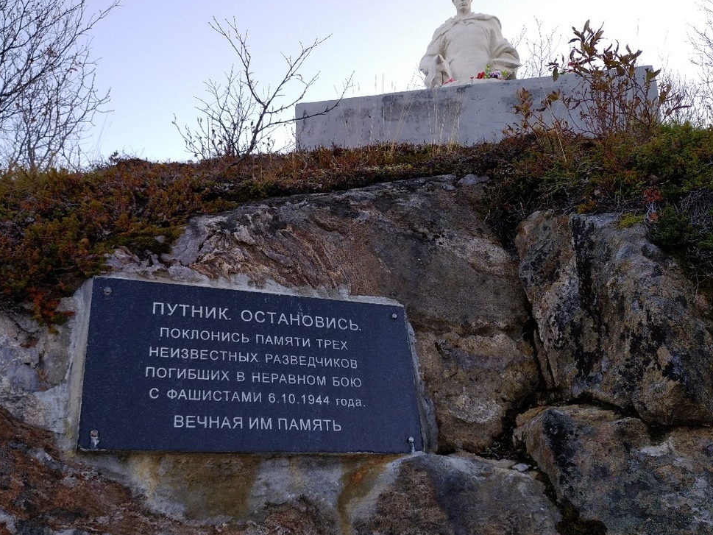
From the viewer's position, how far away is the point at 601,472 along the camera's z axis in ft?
10.3

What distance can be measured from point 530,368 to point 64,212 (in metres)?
2.69

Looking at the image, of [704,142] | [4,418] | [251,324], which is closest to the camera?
[4,418]

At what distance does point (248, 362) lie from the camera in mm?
3305

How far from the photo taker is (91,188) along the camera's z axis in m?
4.24

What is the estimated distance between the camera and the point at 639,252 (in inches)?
141

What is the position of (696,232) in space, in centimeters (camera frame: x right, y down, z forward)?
(167, -17, 360)

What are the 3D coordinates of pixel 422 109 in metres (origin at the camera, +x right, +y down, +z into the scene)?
(0.65, -1.56, 7.09)

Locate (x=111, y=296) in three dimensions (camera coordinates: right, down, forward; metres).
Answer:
(-1.12, 0.13, 3.21)

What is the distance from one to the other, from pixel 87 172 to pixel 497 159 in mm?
2759

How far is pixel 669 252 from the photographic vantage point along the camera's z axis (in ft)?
11.8

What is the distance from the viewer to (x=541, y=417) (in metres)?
3.42

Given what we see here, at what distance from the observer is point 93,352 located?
3.02 metres

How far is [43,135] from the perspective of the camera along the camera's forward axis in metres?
9.00

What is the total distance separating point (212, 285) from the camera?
11.6ft

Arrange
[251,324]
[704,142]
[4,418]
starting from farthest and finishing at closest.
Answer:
[704,142]
[251,324]
[4,418]

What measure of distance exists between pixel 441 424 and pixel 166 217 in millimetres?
1846

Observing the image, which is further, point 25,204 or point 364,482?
point 25,204

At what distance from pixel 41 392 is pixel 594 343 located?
2.58 meters

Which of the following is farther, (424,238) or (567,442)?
(424,238)

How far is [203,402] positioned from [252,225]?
3.87 feet

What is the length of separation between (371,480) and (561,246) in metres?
1.75

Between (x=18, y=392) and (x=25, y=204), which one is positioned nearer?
(x=18, y=392)
